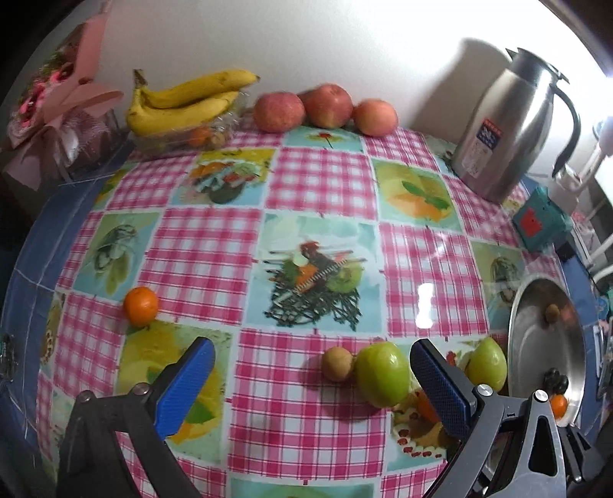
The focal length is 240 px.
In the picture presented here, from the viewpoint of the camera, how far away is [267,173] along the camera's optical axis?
267 millimetres

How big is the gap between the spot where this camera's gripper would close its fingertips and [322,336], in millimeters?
59

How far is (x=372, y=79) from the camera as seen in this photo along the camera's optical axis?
29.2cm

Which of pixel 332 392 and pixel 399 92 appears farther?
pixel 399 92

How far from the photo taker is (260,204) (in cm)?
24.4

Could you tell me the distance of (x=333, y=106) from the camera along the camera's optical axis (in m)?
0.295

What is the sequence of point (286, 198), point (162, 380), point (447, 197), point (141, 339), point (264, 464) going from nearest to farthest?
1. point (162, 380)
2. point (264, 464)
3. point (141, 339)
4. point (286, 198)
5. point (447, 197)

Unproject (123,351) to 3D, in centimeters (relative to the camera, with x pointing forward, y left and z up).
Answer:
(16.0, 17.7, -7.7)

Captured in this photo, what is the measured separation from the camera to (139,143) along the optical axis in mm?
257

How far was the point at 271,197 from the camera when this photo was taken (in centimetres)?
24.8

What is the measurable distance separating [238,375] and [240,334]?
0.112 feet

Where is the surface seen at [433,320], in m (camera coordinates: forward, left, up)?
(0.196, -0.115, -0.047)

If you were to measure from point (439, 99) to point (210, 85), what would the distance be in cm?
38.8

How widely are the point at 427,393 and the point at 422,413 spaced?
0.298ft

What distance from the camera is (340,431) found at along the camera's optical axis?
15.0 cm

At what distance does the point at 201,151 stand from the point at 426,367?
36.7 centimetres

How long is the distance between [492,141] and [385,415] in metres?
0.362

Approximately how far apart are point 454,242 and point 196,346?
0.275 m

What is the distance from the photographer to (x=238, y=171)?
0.267 meters

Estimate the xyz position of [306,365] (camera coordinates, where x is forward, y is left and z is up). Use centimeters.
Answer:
(17.4, 0.3, -7.5)

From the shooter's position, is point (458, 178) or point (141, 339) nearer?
point (141, 339)

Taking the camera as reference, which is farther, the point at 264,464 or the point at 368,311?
the point at 368,311

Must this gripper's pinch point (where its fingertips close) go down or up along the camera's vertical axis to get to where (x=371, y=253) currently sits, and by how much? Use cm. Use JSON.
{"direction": "up", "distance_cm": 5.1}

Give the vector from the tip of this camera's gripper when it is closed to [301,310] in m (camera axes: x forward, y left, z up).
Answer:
(0.064, 0.007, 0.001)

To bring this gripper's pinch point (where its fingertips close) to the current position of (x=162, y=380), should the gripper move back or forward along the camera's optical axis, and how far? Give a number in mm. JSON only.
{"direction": "back", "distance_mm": 61}

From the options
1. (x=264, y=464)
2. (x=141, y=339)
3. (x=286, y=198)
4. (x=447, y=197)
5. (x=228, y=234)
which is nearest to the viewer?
(x=264, y=464)

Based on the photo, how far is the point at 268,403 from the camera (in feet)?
0.516
